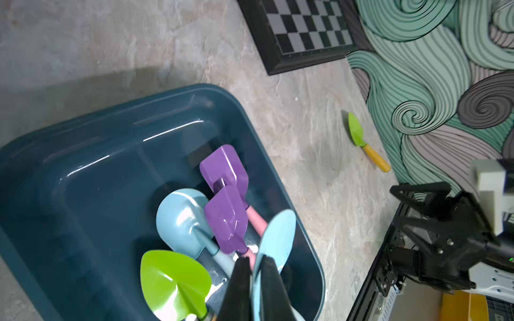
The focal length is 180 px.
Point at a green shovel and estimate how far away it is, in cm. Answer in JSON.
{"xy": [175, 279], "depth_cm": 22.5}
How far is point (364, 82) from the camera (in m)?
0.642
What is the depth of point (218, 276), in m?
0.262
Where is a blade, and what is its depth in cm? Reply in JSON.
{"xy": [356, 129], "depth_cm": 52.3}
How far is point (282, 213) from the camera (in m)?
0.103
